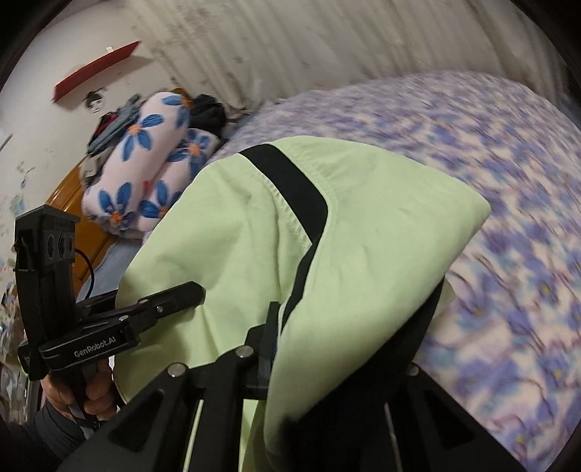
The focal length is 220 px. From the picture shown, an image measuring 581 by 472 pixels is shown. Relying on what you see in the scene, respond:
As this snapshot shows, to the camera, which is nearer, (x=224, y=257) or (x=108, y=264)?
(x=224, y=257)

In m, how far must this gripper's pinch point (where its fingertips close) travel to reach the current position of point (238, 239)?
0.077

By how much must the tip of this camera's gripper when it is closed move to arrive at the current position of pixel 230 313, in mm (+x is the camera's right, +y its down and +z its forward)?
(-45, 9, 23)

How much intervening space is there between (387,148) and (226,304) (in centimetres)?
42.8

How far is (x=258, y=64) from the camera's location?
3.213ft

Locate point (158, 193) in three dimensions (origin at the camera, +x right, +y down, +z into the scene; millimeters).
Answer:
(-517, -219, 732)

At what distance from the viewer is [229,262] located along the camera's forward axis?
170 millimetres

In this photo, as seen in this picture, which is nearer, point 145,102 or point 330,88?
point 145,102

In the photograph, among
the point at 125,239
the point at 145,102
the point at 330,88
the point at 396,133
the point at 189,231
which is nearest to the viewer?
the point at 189,231

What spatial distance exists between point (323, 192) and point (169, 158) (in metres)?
0.899

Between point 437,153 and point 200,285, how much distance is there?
17.27 inches

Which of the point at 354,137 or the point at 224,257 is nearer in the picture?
the point at 224,257

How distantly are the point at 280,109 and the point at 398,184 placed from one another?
1129mm

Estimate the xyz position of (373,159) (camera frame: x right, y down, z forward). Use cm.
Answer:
(5.4, -6.0, 13.1)

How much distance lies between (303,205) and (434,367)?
0.639ft

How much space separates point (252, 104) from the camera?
1197mm

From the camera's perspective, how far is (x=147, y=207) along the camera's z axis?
2.306 ft

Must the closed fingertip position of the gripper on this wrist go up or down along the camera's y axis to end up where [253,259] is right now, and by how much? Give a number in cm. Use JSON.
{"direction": "up", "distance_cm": 3.0}

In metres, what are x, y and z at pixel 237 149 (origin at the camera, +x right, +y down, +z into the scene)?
(-0.213, -0.398, 0.795)

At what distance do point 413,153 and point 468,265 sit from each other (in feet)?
0.846

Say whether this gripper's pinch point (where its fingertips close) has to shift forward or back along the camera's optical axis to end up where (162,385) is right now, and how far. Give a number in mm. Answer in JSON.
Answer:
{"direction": "back", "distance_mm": 76}

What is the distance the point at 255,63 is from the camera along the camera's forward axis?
97.1 cm

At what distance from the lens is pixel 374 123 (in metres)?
0.483

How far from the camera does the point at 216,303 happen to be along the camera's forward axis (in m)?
0.160

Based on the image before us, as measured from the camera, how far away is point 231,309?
0.153m

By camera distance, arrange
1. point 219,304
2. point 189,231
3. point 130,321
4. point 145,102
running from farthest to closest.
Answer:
point 145,102
point 189,231
point 219,304
point 130,321

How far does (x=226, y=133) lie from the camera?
3.853 ft
